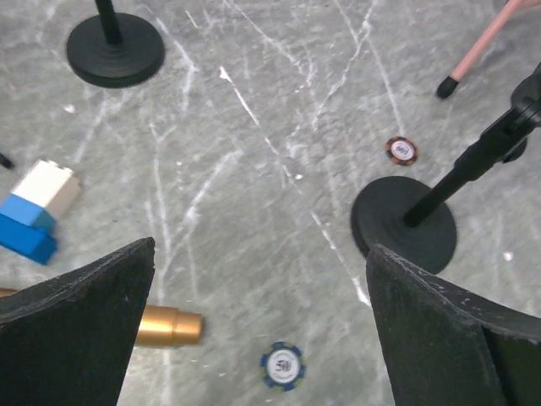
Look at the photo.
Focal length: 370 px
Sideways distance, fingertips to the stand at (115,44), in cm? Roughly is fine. It's 18 centimetres to the left.
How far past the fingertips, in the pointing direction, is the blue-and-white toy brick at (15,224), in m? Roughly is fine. 0.09 metres more.
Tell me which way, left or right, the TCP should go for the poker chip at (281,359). Easy: right.
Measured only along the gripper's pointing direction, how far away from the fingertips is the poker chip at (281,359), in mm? Something like 15 millimetres.
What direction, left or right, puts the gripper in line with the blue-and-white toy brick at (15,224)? left
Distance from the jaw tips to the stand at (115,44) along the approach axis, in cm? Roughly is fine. About 32 centimetres, forward only.
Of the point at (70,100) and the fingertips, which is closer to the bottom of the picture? The fingertips are closer to the bottom edge than the point at (70,100).
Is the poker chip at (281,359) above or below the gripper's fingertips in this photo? The poker chip at (281,359) appears below the gripper's fingertips in the photo.
